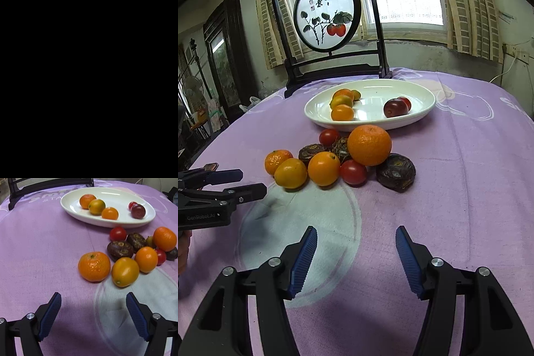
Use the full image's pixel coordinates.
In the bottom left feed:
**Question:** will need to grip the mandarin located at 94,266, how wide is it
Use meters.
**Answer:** 0.043m

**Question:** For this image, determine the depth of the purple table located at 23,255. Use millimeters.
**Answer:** 173mm

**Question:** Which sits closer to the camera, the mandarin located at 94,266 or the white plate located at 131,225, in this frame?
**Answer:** the mandarin

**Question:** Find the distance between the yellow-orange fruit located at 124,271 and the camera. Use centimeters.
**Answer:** 13.1cm

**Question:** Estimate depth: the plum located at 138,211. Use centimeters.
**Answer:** 22.7cm

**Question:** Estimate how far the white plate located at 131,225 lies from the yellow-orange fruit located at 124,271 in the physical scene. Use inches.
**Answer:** 4.2in

